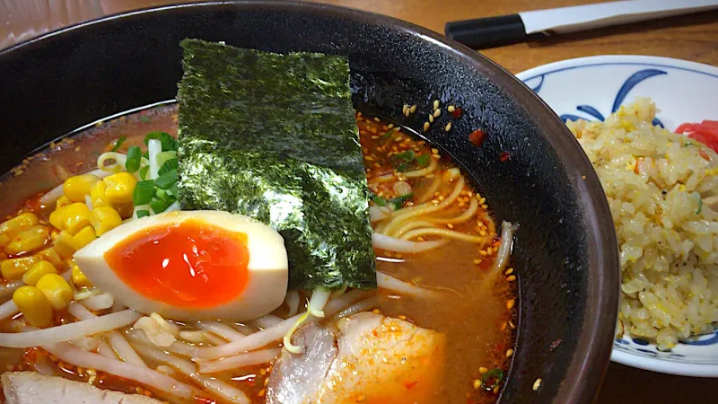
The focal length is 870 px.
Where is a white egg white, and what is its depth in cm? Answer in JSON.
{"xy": [235, 309], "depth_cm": 22.5}
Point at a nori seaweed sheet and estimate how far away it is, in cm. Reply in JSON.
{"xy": [279, 154], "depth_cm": 23.4}
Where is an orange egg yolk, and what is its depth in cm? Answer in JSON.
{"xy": [184, 263], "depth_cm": 22.2}
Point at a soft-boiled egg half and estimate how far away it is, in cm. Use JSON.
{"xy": [191, 266], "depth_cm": 22.2}
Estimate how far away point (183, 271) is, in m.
0.22
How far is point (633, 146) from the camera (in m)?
0.28
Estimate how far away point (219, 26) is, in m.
0.26
